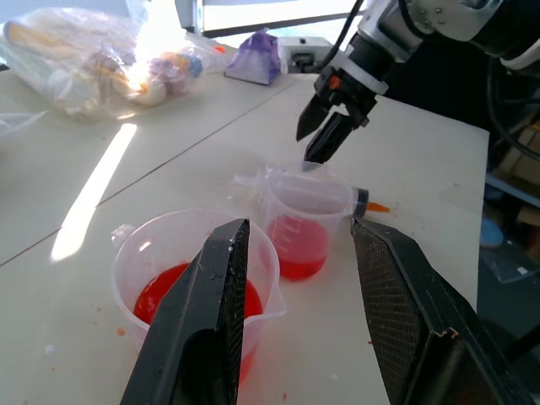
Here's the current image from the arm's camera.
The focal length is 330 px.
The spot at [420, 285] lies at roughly seven centimetres from the camera.
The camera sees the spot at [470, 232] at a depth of forty-two centimetres.
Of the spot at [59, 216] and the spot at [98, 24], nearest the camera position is the spot at [59, 216].
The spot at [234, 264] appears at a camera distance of seven centimetres.
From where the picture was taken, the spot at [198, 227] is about twenty-four centimetres away.
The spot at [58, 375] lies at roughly twenty-three centimetres from the camera.
